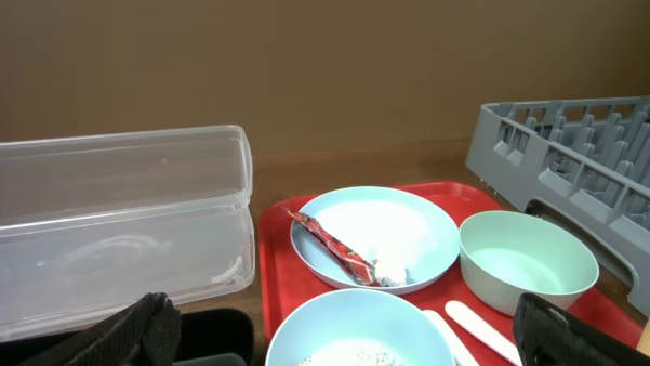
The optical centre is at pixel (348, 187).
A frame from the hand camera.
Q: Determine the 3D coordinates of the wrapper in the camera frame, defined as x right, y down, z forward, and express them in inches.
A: (-0.2, 2.6, 14.4)
